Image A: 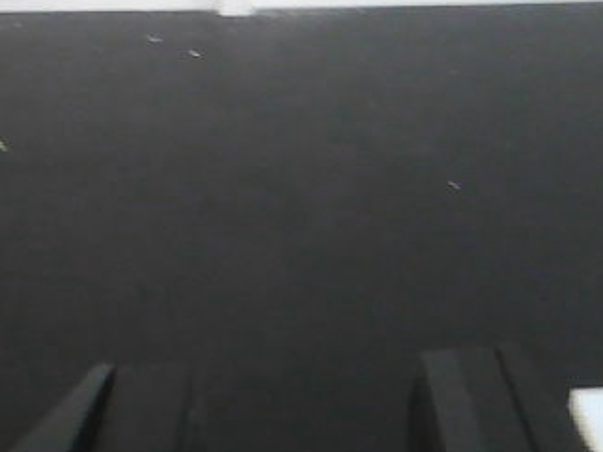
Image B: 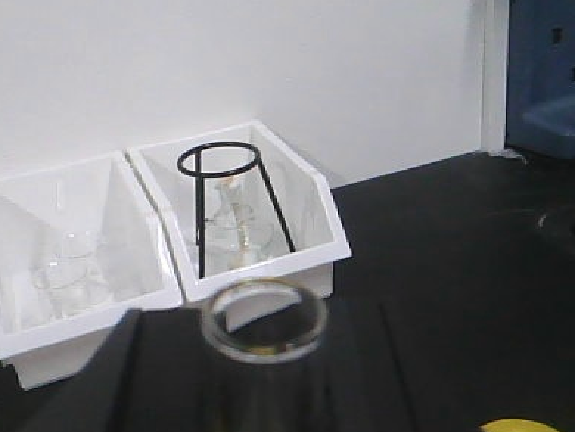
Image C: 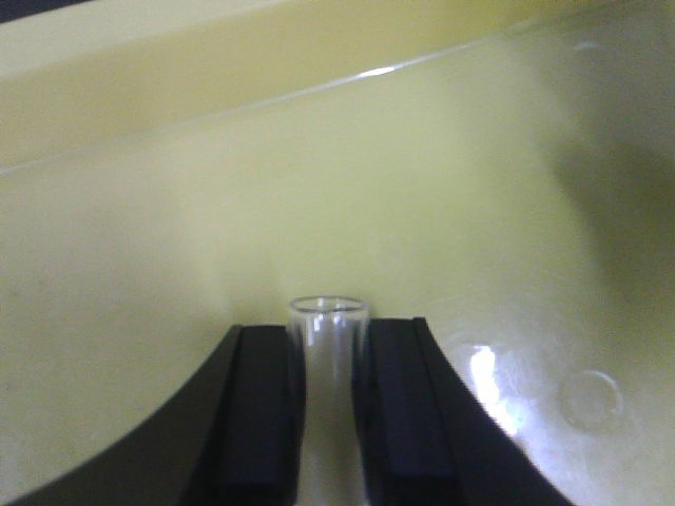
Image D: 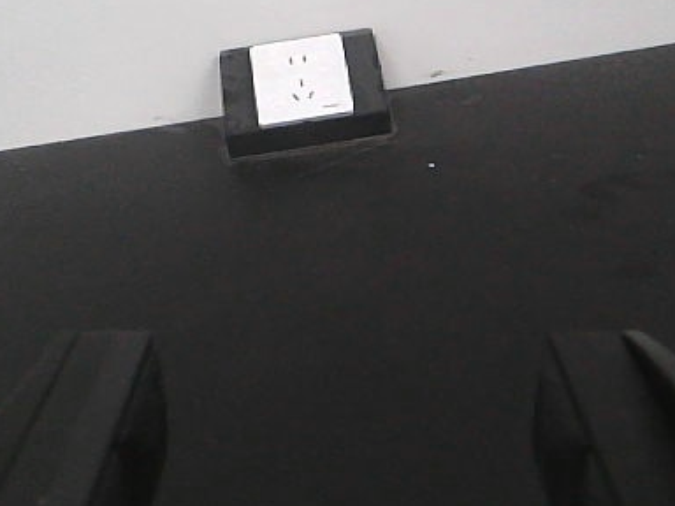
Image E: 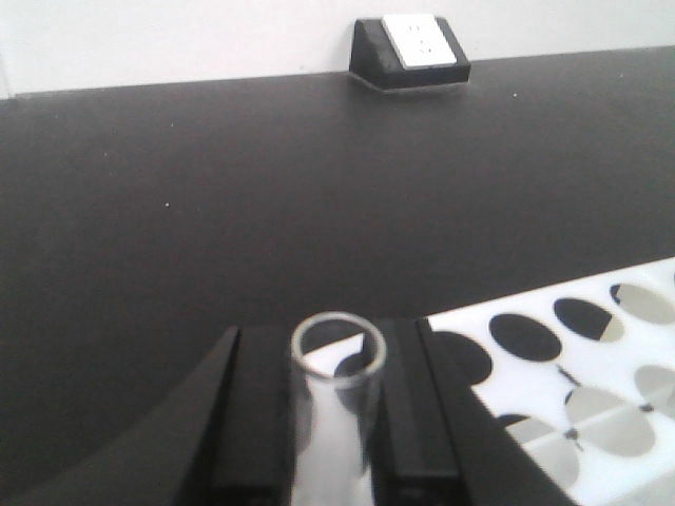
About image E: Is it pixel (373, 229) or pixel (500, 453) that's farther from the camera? Pixel (373, 229) is more distant.
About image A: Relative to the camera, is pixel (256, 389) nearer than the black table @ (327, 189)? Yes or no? Yes
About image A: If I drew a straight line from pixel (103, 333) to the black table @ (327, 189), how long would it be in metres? Straight line: 0.164 metres.
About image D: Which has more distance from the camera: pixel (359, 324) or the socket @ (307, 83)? The socket @ (307, 83) is further.
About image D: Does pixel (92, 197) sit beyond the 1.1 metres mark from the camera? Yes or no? No
